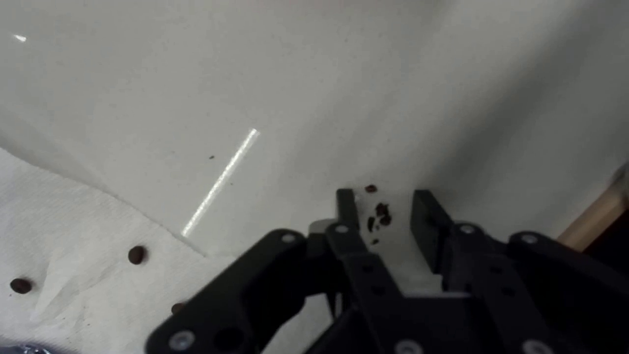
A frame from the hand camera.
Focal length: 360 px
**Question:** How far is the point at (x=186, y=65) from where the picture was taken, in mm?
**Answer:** 152 millimeters

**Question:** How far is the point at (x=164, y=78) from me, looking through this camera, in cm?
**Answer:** 15.4 centimeters

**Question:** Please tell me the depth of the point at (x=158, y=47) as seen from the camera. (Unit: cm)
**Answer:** 15.0 centimeters

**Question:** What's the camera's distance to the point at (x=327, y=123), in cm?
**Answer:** 16.1 centimeters

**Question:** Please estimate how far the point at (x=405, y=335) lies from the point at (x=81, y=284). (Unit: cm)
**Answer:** 18.3 centimeters

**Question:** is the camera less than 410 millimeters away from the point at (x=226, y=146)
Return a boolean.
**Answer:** True

